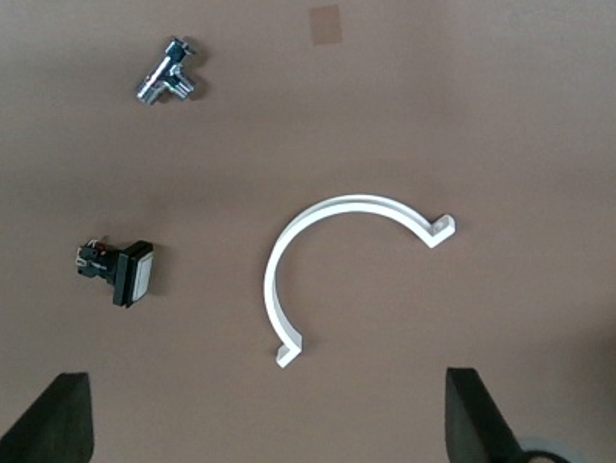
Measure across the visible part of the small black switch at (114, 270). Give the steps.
True size ~ 4.8 cm
Opposite edges: (114, 246), (114, 302)
Size in pixels = 302 - 246 = 56 px
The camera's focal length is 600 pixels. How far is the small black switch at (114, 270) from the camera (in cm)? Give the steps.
Depth = focal length * true size / size in pixels = 600 * 4.8 / 56 = 51.4 cm
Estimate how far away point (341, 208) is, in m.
0.500
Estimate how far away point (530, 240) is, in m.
0.512
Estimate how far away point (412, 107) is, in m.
0.490
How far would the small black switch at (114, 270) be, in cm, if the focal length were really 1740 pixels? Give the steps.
Depth = focal length * true size / size in pixels = 1740 * 4.8 / 56 = 149.1 cm
